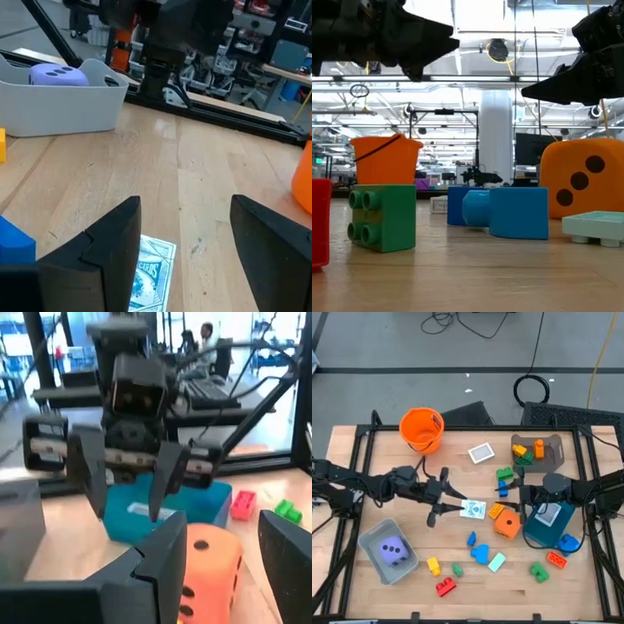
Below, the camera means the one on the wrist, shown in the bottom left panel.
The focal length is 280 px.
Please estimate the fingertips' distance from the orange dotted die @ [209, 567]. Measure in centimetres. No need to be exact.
17

